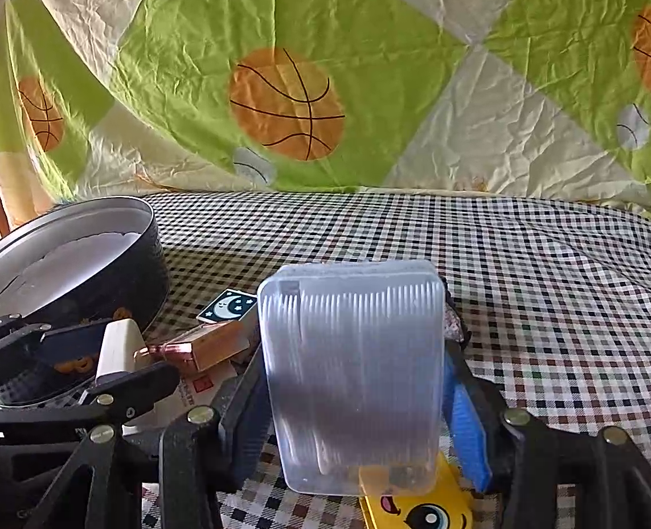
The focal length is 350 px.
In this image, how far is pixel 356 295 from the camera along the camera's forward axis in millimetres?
94

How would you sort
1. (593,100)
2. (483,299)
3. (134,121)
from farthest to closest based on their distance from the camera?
(134,121)
(593,100)
(483,299)

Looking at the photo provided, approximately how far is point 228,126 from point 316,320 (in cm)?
43.1

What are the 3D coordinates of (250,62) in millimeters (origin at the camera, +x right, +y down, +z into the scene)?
(-102, -258, 389)

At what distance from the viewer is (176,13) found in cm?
35.4

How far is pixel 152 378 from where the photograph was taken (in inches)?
5.50

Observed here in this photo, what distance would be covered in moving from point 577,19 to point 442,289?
1.492 feet

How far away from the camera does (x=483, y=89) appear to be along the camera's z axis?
358mm

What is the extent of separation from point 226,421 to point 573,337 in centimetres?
25.0

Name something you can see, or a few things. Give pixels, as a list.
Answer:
- clear case (353, 372)

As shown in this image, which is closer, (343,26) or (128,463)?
(128,463)

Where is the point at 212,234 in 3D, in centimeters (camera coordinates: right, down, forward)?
(-13.5, -3.4, 40.0)

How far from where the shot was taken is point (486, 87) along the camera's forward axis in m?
0.356

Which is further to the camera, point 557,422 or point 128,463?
point 557,422

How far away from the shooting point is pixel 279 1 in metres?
0.338

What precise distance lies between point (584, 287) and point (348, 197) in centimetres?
31.9

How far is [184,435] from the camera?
6.7 cm

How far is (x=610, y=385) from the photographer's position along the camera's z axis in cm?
16.6
